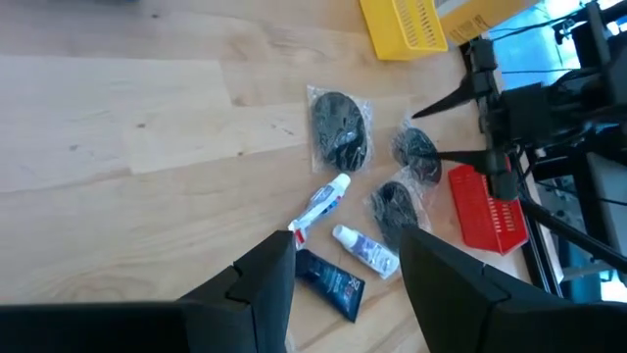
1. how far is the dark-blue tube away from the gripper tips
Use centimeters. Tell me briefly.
About 21.4 cm from the dark-blue tube.
